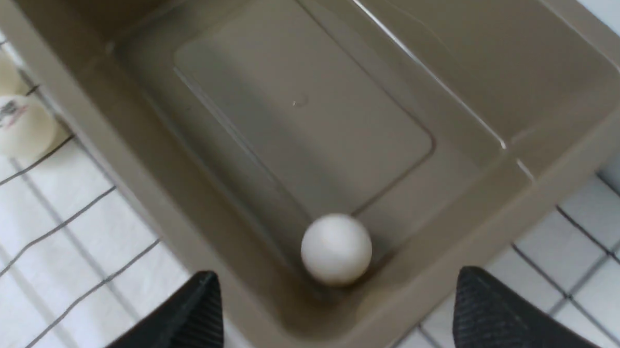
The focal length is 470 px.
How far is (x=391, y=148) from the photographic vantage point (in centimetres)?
30.6

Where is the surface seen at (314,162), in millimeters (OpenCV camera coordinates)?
(3, -7, 304)

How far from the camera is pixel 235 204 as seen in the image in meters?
0.298

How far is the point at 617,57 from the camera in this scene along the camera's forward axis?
0.227 m

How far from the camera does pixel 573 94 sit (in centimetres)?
24.3

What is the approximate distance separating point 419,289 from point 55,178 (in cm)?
24.0

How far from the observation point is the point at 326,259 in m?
0.245

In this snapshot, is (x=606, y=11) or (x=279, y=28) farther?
(x=279, y=28)

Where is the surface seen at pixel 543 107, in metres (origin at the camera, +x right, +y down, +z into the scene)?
(0.134, -0.038, 0.267)

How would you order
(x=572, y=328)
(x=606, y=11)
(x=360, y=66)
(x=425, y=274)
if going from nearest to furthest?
1. (x=425, y=274)
2. (x=606, y=11)
3. (x=572, y=328)
4. (x=360, y=66)

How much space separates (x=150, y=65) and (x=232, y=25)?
0.063 meters

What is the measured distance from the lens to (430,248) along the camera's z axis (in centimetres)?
24.1

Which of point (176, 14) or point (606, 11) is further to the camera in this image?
point (176, 14)

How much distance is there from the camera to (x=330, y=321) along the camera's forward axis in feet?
0.781

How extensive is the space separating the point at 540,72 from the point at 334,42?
0.137 metres

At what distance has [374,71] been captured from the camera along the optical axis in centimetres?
32.4

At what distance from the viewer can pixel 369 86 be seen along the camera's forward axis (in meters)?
0.320

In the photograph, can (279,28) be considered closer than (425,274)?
No

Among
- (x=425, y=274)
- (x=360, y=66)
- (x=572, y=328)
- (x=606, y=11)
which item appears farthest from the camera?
(x=360, y=66)

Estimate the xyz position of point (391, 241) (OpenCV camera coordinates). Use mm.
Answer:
(50, 42, 288)

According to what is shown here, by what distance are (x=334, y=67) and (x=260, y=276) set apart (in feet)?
0.523

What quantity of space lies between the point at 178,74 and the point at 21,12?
0.348 ft

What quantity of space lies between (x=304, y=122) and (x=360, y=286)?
112 millimetres
